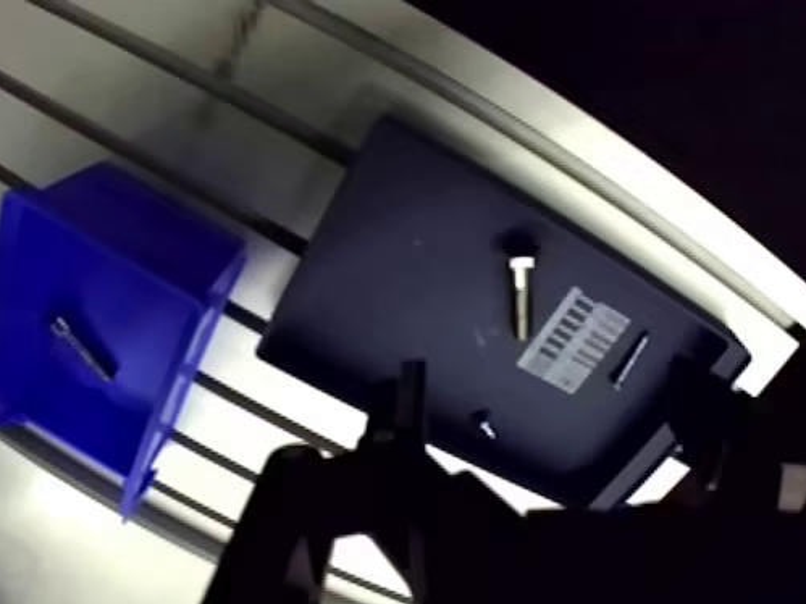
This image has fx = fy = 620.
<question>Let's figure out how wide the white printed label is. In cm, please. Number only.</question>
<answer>4.8</answer>
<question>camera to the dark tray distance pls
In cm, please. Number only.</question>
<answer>29.4</answer>
